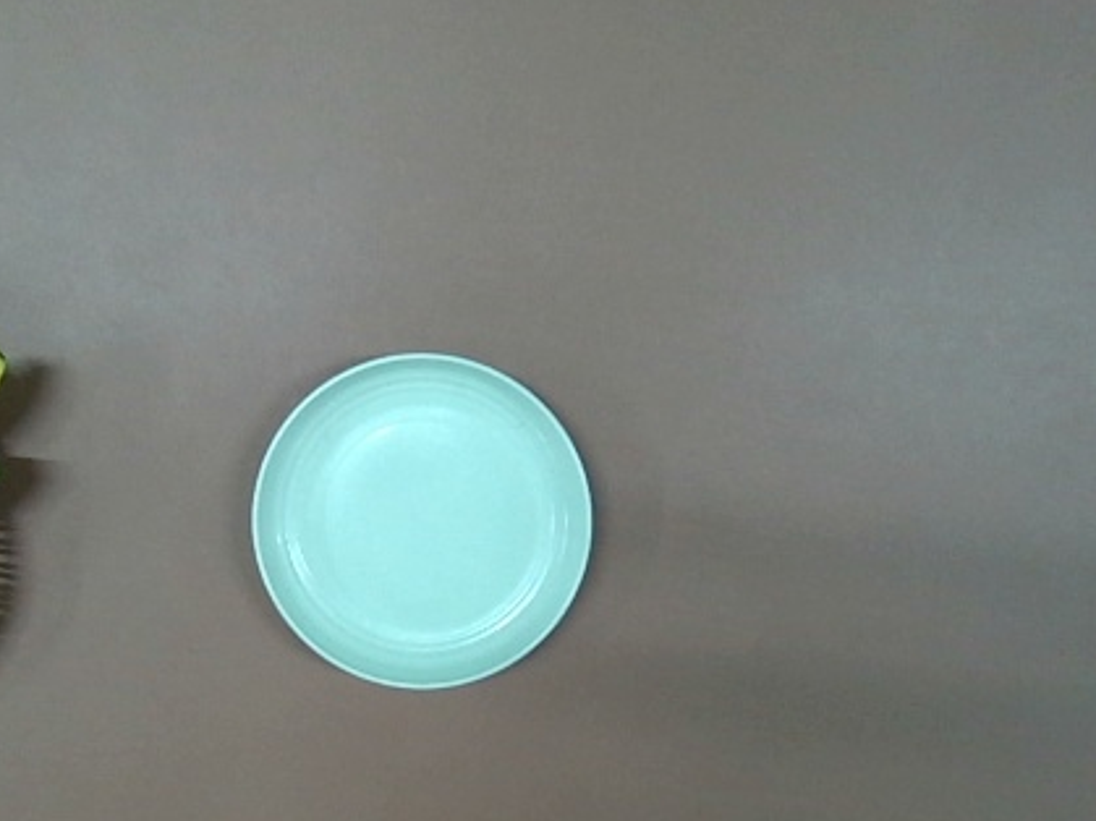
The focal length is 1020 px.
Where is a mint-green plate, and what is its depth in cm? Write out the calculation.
Pixel: (422, 508)
Edge pixels: (255, 521), (589, 521)
Apparent size = 589 − 255 = 334 px
True size ≈ 19.7 cm
Distance from the camera = focal length × true size ÷ apparent size = 1020 × 19.7 ÷ 334 = 60.2 cm
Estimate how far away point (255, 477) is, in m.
0.617
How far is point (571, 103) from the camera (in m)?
0.576
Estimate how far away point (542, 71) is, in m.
0.573
